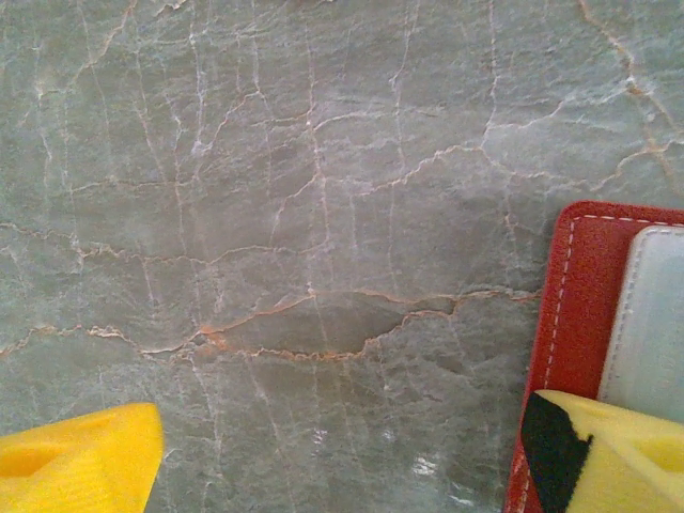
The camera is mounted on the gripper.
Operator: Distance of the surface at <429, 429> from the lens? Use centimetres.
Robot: 10.4 centimetres
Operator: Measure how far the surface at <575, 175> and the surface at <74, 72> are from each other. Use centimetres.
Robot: 15.3 centimetres
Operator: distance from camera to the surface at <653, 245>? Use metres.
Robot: 0.083 metres
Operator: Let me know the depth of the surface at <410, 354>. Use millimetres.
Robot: 105 millimetres
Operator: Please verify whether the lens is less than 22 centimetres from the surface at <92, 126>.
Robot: yes
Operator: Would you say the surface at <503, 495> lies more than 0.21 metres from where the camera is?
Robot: no
